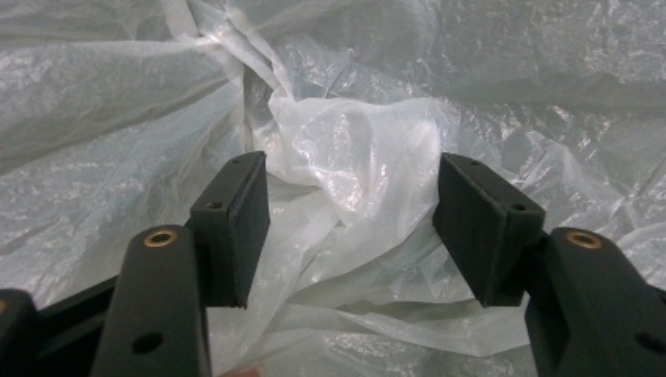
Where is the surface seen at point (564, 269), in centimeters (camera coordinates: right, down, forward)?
(4.5, 1.6, 6.5)

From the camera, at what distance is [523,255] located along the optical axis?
0.261 ft

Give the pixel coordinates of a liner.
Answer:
(354, 157)

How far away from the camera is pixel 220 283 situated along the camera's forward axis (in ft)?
0.266

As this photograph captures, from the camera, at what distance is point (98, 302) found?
2.85 inches

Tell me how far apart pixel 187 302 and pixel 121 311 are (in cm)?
1.0

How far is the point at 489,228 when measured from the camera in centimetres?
8.3

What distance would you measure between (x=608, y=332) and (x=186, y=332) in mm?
65

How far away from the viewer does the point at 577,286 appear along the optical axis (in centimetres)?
6.1

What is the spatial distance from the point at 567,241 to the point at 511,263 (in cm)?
1.3

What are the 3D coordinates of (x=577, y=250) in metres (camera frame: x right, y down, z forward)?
(0.050, 0.013, 0.070)

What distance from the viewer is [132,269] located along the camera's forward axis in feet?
0.215

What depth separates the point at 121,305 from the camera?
0.057m

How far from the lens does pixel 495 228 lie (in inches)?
3.16
